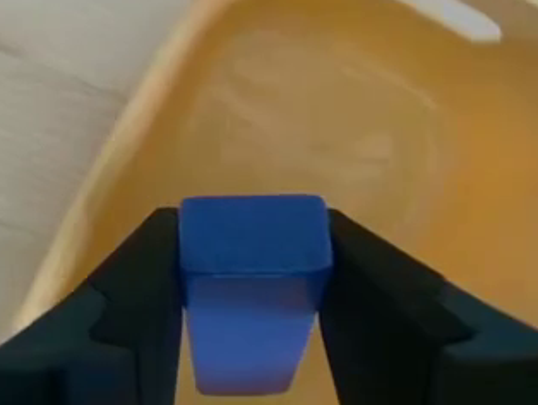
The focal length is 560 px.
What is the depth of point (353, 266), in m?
0.081
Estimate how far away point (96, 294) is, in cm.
7.2
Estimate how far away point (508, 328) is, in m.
0.063
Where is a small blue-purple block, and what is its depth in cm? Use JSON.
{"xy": [256, 251], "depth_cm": 8.4}
